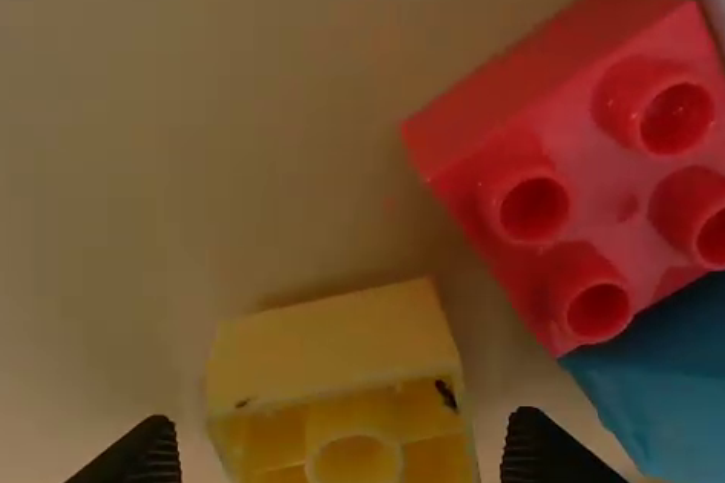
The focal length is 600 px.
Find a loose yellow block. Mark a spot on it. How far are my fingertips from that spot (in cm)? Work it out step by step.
Where the fingertips would meet: at (344, 445), depth ≈ 9.5 cm
Loose yellow block: at (336, 351), depth ≈ 8.1 cm
Forward = object depth - fingertip depth = 8.1 - 9.5 = -1.4 cm
Right of the fingertips ≈ -0.1 cm
Down from the fingertips ≈ -1.8 cm
Total distance = sqrt(forward^2 + right^2 + down^2) = sqrt((-1.4)^2 + (-0.1)^2 + (-1.8)^2) = 2.3 cm
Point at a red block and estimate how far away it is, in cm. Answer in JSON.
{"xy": [620, 161], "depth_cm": 6.5}
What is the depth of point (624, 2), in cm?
6.9
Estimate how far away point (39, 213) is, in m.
0.085
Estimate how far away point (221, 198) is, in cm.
8.6
